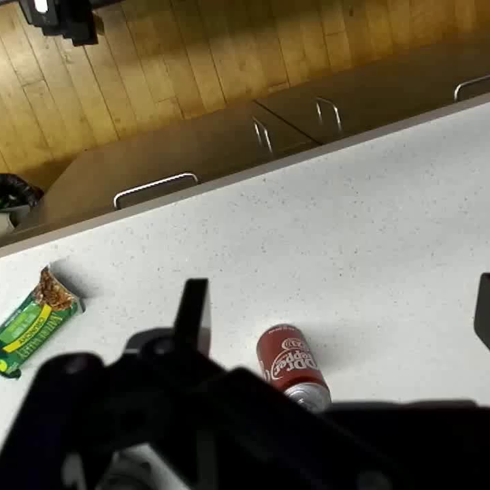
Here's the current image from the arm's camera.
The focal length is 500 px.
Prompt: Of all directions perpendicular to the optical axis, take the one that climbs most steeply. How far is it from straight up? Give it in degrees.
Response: roughly 67°

